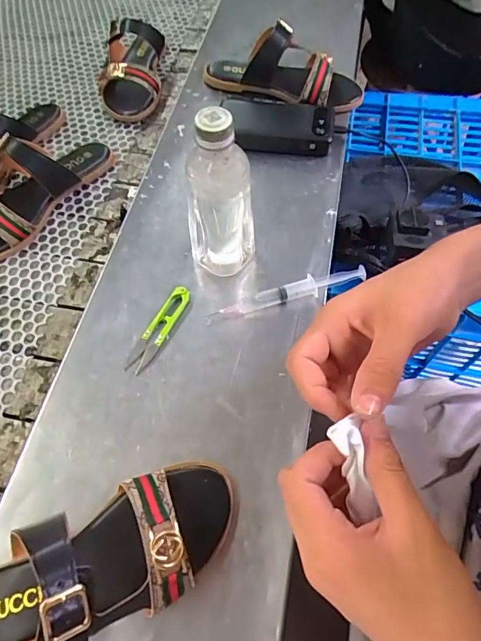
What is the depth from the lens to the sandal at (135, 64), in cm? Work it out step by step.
Opposite edges: (138, 19), (125, 122)
Real size across the line of sight: about 15.5 cm
Size in the image = sqrt((138 - 125)^2 + (122 - 19)^2) = 104 px
Focal length: about 430 px
Distance from the camera = focal length * real size / size in the image = 430 * 15.5 / 104 = 64.1 cm
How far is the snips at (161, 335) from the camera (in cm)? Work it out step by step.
Opposite edges: (185, 288), (126, 370)
Real size across the line of sight: about 10.2 cm
Size in the image = sqrt((185 - 126)^2 + (370 - 288)^2) = 101 px
Distance from the camera = focal length * real size / size in the image = 430 * 10.2 / 101 = 43.4 cm
